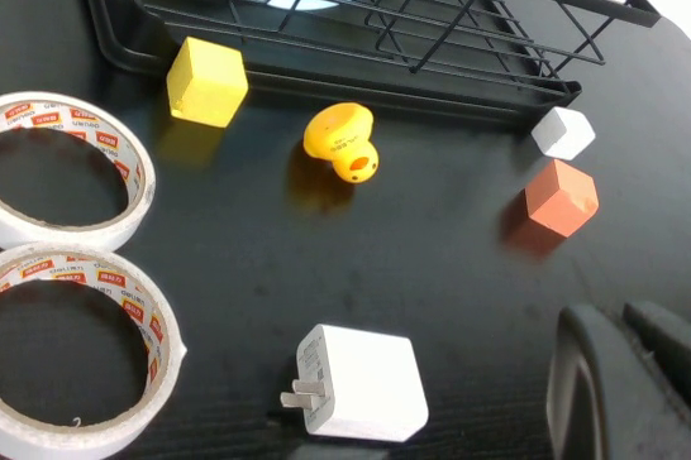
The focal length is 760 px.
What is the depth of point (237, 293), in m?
0.391
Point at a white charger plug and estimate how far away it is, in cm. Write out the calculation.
Position in the image: (362, 386)
Endpoints: (298, 376), (424, 395)
Span in pixels = sqrt((424 - 298)**2 + (395 - 376)**2) = 127 px
Real span ~ 6.0 cm
Distance from the camera = focal length * real span / span in pixels = 760 * 6.0 / 127 = 35.9 cm
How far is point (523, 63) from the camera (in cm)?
73.4
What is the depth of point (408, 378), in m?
0.364
